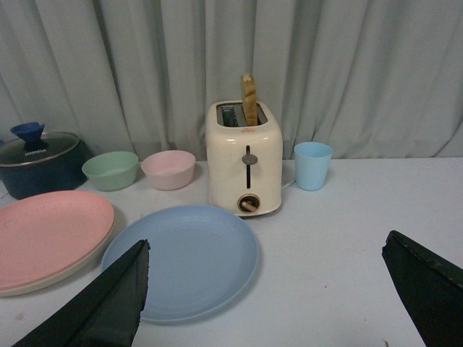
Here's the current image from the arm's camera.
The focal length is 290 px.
remaining TCP advance to the blue plate located at (205, 249)?
Answer: approx. 10.3 inches
What is the depth value of the toaster?
Answer: approx. 17.9 inches
how much sideways and how much vertical for the gripper to target the blue plate located at (205, 249)
Answer: 2.0 inches left / 10.2 inches down
